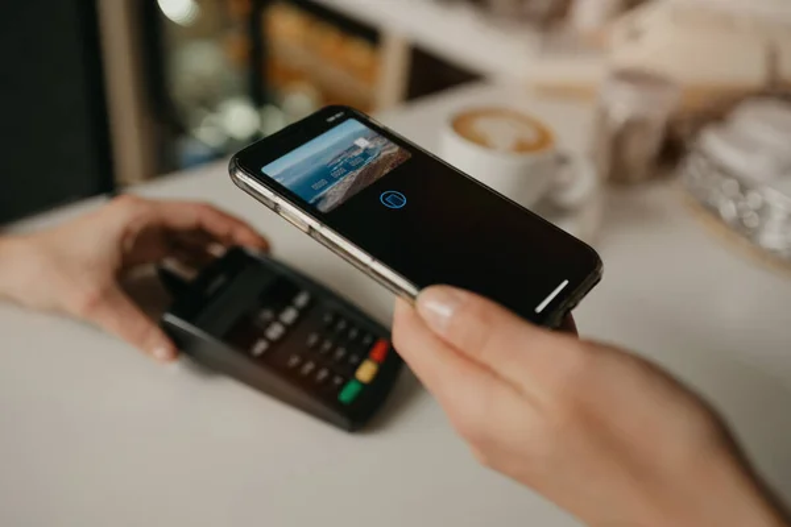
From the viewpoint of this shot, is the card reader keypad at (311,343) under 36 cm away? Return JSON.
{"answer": false}
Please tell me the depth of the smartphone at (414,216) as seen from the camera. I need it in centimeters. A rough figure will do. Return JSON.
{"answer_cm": 49}
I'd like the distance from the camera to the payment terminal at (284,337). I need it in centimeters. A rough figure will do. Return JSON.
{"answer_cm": 55}
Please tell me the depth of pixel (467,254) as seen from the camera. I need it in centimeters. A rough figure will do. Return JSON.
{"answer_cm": 48}
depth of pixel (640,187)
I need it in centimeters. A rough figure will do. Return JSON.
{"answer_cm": 74}
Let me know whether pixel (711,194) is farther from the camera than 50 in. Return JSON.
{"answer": false}
